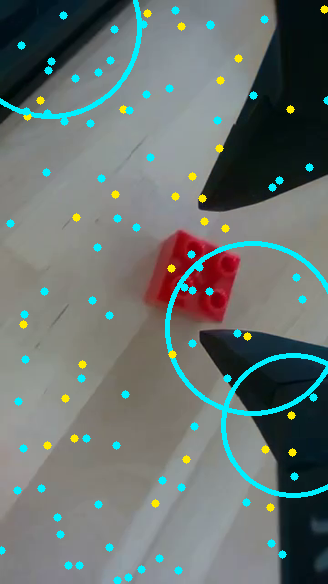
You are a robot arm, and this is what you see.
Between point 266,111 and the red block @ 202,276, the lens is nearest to point 266,111.
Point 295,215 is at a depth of 17 centimeters.
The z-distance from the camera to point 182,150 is 15 centimeters.
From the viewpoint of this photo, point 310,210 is 18 centimeters away.
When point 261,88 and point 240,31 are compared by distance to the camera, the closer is point 261,88.
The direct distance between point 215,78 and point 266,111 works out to 12 centimeters.
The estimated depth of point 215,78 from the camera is 16 centimeters.
